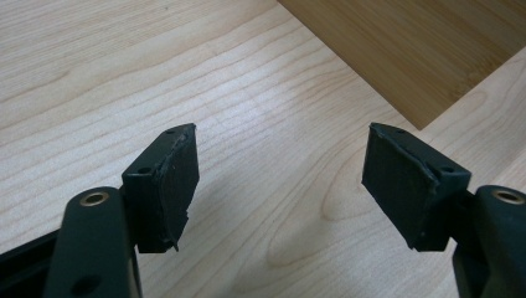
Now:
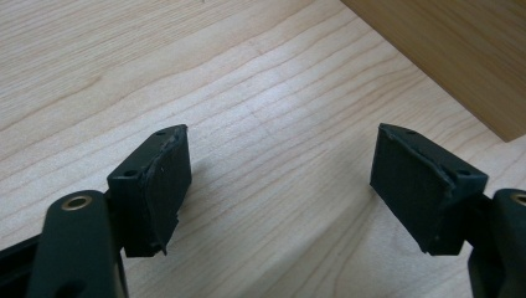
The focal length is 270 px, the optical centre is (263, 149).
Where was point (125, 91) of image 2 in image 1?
[91, 84]
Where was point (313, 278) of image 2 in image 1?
[250, 241]
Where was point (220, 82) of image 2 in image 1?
[178, 78]
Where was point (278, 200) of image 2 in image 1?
[223, 177]
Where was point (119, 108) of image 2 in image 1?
[85, 99]
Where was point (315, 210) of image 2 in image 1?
[255, 185]
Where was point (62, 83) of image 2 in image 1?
[31, 77]
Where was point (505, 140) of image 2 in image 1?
[418, 129]
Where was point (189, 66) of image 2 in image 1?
[150, 64]
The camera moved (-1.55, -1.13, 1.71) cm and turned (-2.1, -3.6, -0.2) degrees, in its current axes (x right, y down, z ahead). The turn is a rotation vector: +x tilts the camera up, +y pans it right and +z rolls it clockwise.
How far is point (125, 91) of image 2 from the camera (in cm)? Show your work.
Match in image 1: (91, 84)
Lens distortion: small
With the camera's turn undone = (91, 84) rotated by (2.1, 3.6, 0.2) degrees = (113, 75)
Parallax in y = 75 − 91 = -16 px
Pixels from centre = 75 − 149 = -74 px
Depth = (focal length × move down − pixels from centre × move ahead) ÷ parallax = (270 × (-1.13) − (-74) × 1.71) ÷ (-16) = (-305.1 − (-126.54)) ÷ (-16) = -178.56 ÷ (-16) = 11.2 cm
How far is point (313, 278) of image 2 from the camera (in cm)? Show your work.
Match in image 1: (250, 241)
Lens distortion: small
With the camera's turn undone = (250, 241) rotated by (2.1, 3.6, 0.2) degrees = (267, 230)
Parallax in y = 230 − 278 = -48 px
Pixels from centre = 230 − 149 = 81 px
Depth = (focal length × move down − pixels from centre × move ahead) ÷ parallax = (270 × (-1.13) − 81 × 1.71) ÷ (-48) = (-305.1 − 138.51) ÷ (-48) = -443.61 ÷ (-48) = 9.2 cm
